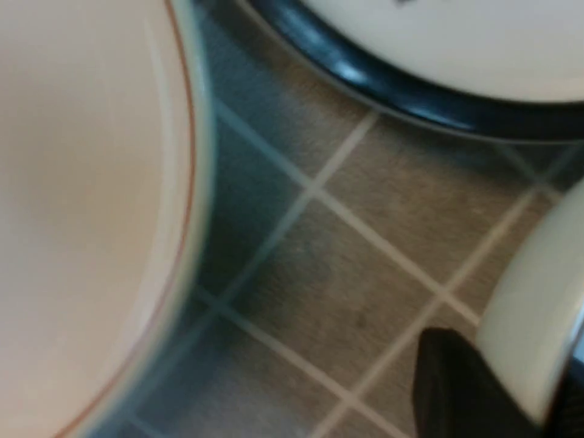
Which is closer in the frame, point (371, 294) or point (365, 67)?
point (365, 67)

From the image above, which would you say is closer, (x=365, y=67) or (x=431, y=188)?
(x=365, y=67)

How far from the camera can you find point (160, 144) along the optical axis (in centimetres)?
10.9

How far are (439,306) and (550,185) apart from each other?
41 millimetres

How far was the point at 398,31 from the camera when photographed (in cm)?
11.2

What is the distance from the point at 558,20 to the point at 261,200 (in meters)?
0.075

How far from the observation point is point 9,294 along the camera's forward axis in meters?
0.121

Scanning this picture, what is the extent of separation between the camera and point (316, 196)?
0.439ft

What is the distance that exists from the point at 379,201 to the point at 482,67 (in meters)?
0.038

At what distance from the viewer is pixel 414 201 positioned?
137mm

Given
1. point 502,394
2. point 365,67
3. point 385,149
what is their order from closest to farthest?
1. point 502,394
2. point 365,67
3. point 385,149

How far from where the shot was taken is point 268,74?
0.126m

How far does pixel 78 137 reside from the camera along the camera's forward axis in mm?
114

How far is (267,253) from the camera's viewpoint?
0.135 metres

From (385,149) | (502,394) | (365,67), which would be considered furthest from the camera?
(385,149)

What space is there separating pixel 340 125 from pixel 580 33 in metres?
0.053

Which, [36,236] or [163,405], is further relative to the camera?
[163,405]

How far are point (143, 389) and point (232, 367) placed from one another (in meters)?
0.023

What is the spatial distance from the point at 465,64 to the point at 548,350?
0.058 m

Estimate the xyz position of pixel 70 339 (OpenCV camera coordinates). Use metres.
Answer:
(-0.049, 0.027, 0.120)

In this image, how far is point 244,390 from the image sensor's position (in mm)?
142

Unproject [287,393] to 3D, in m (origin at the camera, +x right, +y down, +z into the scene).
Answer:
(-0.001, 0.046, 0.144)

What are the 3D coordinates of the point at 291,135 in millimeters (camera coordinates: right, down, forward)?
(0, -20, 130)
